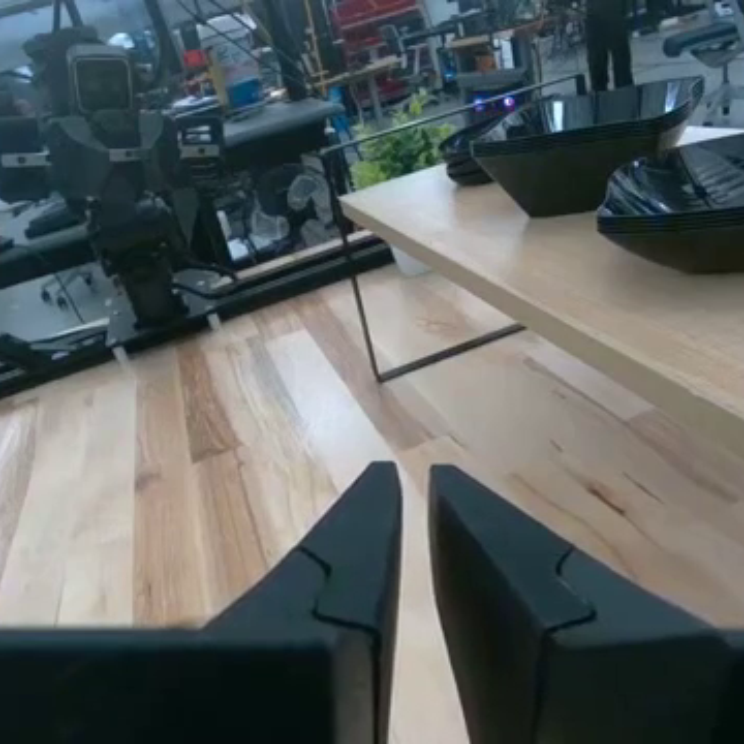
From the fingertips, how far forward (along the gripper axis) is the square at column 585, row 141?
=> Approx. 19.2 cm.
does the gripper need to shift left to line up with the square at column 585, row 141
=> Nope.
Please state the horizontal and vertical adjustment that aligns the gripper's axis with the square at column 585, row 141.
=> 8.6 cm right, 5.0 cm up.
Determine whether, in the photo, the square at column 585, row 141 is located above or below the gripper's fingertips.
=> Above.
